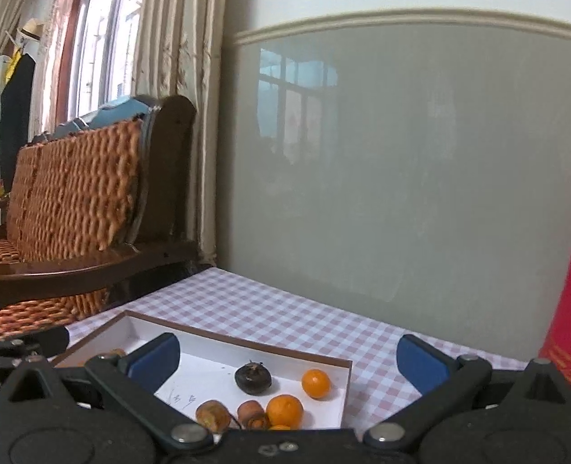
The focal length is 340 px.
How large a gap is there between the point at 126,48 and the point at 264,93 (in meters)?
1.041

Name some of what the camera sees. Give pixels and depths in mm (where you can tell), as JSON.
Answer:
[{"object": "checked tablecloth", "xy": [279, 317], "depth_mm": 559}, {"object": "shallow white tray", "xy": [341, 395]}]

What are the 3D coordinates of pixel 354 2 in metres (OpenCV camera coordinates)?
(0.131, -0.457, 0.541)

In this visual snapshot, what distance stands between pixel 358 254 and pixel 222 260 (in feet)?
1.182

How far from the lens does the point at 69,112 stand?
5.225 ft

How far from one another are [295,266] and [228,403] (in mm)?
384

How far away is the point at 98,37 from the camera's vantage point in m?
1.585

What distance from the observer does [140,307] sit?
549 mm

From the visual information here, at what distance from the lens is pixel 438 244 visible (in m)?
0.516

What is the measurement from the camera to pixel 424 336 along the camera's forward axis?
1.661ft

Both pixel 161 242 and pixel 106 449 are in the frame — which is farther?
pixel 161 242

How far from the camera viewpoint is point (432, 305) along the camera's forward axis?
0.533 m

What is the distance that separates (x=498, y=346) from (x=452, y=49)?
503mm

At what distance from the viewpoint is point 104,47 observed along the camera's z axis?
1245 millimetres

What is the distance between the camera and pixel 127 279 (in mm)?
635

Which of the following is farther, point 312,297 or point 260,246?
point 260,246

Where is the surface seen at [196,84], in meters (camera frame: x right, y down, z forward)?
(-0.203, -0.341, 0.702)

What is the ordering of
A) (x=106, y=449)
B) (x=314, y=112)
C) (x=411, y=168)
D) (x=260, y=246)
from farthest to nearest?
(x=260, y=246) → (x=314, y=112) → (x=411, y=168) → (x=106, y=449)
